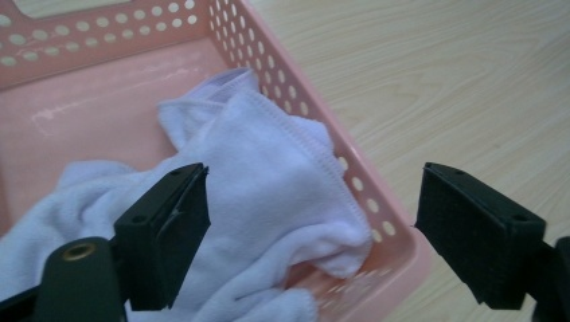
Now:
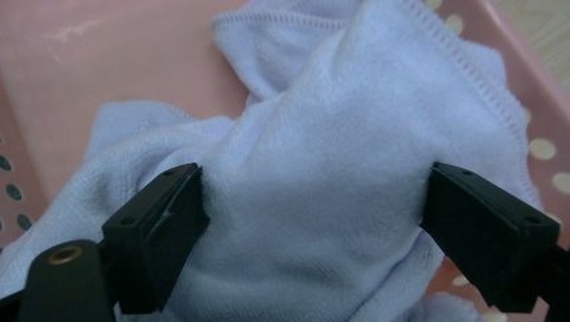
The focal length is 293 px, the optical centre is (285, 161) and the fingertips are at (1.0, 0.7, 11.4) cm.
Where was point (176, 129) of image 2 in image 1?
[119, 177]
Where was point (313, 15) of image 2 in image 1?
[220, 102]
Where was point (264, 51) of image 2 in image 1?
[187, 125]
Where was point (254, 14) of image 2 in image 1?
[182, 101]
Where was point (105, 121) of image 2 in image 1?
[69, 174]
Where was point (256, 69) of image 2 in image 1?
[182, 137]
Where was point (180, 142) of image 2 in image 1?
[117, 184]
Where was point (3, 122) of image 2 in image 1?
out of view
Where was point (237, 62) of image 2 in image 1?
[170, 132]
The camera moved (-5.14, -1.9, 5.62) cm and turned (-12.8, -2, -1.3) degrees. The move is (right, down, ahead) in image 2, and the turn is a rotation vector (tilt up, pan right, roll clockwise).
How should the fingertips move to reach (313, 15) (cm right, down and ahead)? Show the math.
In image 1: (220, 102)
Lens distortion: small
Corrected for the turn = (220, 102) rotated by (12.8, 2, 1.3) degrees = (228, 29)
Parallax in x = 228 - 313 = -85 px
Pixels from centre = 228 - 285 = -57 px
Depth = (focal length * move right - pixels from centre * move ahead) / parallax = (293 * (-5.14) - (-57) * 5.62) / (-85) = (-1506.02 - (-320.34)) / (-85) = -1185.68 / (-85) = 13.9 cm
Right of the camera = (x - centre x) * depth / focal length = (313 - 285) * 13.9 / 293 = 1.3 cm
Down from the camera = (y - centre y) * depth / focal length = (15 - 161) * 13.9 / 293 = -6.9 cm
From the fingertips = (right, down, depth) - fingertips = (1.3, -6.9, 13.9) - (1.0, 0.7, 11.4) = (0.3, -7.6, 2.5) cm
Between the fingers? no
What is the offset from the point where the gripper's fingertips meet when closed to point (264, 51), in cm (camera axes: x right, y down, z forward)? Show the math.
In image 1: (187, 125)
Lens distortion: small
Corrected for the turn = (187, 125) rotated by (12.8, 2, 1.3) degrees = (195, 54)
Parallax in x = 195 - 264 = -69 px
Pixels from centre = 195 - 285 = -90 px
Depth = (focal length * move right - pixels from centre * move ahead) / parallax = (293 * (-5.14) - (-90) * 5.62) / (-69) = (-1506.02 - (-505.8)) / (-69) = -1000.22 / (-69) = 14.5 cm
Right of the camera = (x - centre x) * depth / focal length = (264 - 285) * 14.5 / 293 = -1.0 cm
Down from the camera = (y - centre y) * depth / focal length = (51 - 161) * 14.5 / 293 = -5.4 cm
From the fingertips = (right, down, depth) - fingertips = (-1.0, -5.4, 14.5) - (1.0, 0.7, 11.4) = (-2.0, -6.1, 3.1) cm
Between the fingers? no
